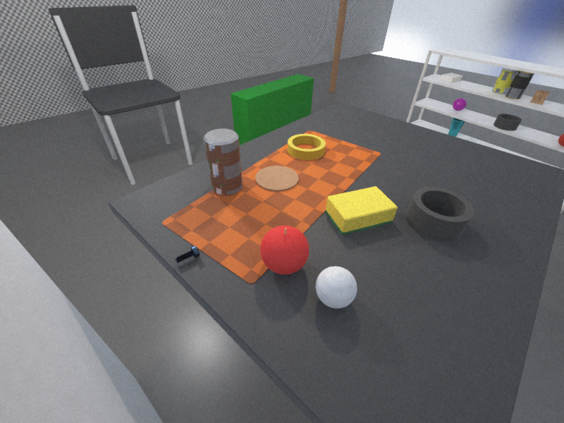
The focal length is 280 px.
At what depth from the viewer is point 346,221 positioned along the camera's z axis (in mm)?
487

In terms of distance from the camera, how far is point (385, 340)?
0.365 m

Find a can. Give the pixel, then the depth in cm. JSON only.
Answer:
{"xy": [223, 161], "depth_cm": 53.2}

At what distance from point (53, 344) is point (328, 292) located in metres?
0.303

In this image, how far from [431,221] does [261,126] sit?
163.5 cm

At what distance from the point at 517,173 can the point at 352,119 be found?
0.463 meters

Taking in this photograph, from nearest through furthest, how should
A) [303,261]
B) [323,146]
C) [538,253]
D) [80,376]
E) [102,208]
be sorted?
[80,376] < [303,261] < [538,253] < [323,146] < [102,208]

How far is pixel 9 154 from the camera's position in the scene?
196.2 centimetres

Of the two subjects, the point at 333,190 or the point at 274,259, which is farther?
the point at 333,190

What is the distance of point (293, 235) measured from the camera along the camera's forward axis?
409 mm

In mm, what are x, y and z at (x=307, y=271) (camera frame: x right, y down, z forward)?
(40, 95, 447)

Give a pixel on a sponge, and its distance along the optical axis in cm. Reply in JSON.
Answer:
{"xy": [360, 210], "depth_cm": 50.2}

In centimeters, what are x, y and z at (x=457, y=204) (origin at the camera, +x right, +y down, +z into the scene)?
(32.8, -1.4, 52.6)

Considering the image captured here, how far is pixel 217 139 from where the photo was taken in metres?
0.517

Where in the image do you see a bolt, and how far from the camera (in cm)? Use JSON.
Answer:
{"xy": [188, 254], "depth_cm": 45.1}

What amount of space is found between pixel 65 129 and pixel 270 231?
8.690ft

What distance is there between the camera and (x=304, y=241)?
415mm

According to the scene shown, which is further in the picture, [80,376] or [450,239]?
[450,239]

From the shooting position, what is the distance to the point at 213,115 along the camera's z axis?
2.571m

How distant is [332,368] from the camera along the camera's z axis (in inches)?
13.28
